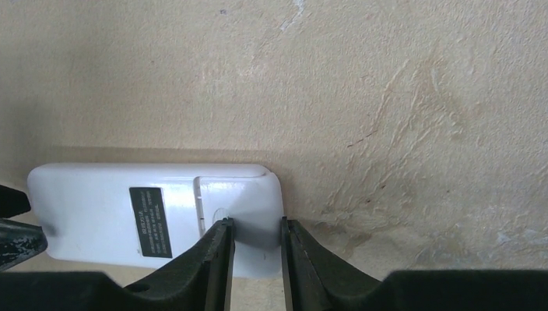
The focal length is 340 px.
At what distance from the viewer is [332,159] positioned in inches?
5.89

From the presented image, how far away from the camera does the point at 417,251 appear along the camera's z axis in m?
0.150

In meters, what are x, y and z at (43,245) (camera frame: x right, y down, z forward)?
(-0.119, 0.046, 0.168)

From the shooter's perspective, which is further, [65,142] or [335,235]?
[65,142]

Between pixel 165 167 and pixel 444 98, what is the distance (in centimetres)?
12.2

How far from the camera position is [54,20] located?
0.549 feet

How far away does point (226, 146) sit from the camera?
161 millimetres

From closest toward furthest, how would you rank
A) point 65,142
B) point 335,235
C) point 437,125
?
point 437,125 < point 335,235 < point 65,142

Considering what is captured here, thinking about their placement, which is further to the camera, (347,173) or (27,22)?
(27,22)

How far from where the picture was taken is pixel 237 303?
182mm

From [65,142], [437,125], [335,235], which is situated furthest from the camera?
[65,142]

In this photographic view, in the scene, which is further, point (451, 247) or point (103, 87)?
point (103, 87)

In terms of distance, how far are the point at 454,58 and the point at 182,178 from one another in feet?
0.396

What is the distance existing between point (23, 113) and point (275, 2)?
6.14 inches

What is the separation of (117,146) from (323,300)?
0.498ft

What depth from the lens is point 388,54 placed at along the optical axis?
134 millimetres

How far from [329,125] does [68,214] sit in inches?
5.50

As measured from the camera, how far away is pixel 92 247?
6.76 inches

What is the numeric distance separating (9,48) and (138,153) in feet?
0.305

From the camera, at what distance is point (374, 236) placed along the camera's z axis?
6.03 inches

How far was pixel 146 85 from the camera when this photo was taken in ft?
0.535

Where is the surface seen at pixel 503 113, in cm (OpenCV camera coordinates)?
(8.6, -1.6, 12.9)

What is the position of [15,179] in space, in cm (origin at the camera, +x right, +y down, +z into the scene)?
(-15.9, 1.5, 20.1)
